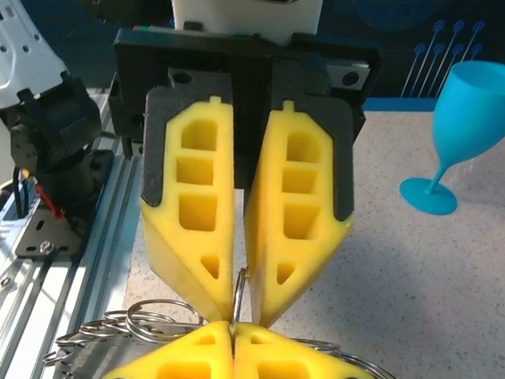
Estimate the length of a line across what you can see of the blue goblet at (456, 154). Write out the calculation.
Physical size ≈ 18.3 cm
Opposite edges: (432, 213), (496, 63)
Size in the image = √((496 - 432)² + (213 - 63)²) = 163 px
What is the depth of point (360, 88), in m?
0.14
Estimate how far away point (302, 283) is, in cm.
9.4
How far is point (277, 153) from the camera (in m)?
0.10
